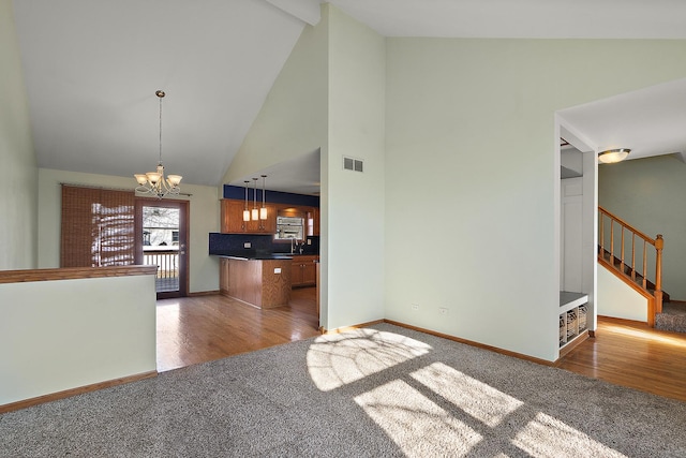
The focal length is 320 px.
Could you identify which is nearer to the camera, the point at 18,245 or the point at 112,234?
the point at 18,245

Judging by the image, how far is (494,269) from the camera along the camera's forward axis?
140 inches

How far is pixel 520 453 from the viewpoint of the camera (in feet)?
6.04

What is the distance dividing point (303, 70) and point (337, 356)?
384 centimetres

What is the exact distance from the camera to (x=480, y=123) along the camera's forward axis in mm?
3695

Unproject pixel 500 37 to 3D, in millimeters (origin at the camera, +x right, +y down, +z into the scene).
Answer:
(1714, -2094, 3533)

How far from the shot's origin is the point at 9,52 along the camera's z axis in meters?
3.17

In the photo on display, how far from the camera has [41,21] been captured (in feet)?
12.0

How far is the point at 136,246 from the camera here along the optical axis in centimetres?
634

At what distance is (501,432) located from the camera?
2033mm

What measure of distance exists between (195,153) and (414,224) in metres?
4.42

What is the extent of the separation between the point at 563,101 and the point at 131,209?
23.2ft

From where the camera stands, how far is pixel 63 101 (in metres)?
4.51

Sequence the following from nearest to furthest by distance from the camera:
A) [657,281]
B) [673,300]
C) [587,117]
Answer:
[587,117] < [657,281] < [673,300]

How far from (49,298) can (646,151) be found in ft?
22.6

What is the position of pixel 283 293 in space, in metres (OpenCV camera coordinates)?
(-1.09, 1.18, 5.95)

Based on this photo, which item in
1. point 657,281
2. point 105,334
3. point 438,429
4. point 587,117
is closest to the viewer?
point 438,429

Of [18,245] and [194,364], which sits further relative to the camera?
[18,245]

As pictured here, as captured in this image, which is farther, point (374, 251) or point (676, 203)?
point (676, 203)

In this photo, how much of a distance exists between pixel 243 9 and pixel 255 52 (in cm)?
63

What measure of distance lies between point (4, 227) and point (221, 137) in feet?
11.6

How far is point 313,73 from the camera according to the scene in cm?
440

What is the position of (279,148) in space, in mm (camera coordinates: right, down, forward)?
(-1013, -1277, 5141)
